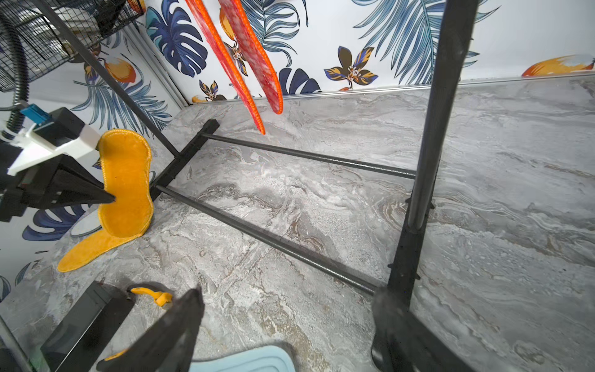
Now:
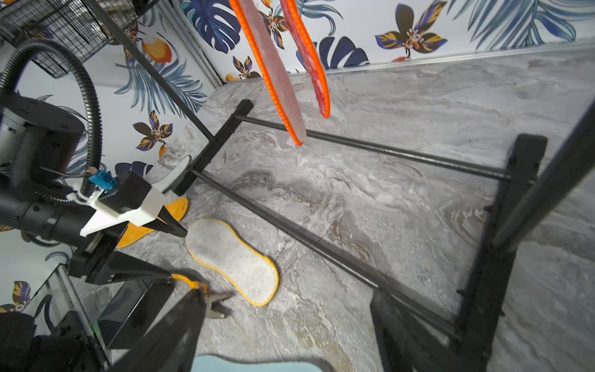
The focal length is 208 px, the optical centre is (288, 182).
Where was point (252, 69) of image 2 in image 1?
[218, 92]
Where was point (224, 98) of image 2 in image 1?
[190, 118]
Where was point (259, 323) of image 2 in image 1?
[225, 321]
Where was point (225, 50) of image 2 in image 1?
[191, 74]
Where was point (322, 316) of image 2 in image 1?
[283, 304]
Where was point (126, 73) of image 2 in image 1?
[85, 90]
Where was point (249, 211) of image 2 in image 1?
[215, 220]
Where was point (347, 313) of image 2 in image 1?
[304, 298]
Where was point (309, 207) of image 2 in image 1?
[271, 211]
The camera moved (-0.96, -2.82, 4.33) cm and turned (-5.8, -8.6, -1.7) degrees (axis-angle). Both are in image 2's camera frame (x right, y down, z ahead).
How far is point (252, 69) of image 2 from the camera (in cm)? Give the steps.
Same point in image 1: (218, 92)
Lens distortion: small, but non-square pixels can throw off triangulation
Depth by eye ≈ 74.1 cm
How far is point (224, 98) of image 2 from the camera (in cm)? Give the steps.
Same point in image 1: (190, 118)
Lens distortion: small, but non-square pixels can throw off triangulation
Depth by eye ≈ 72.5 cm
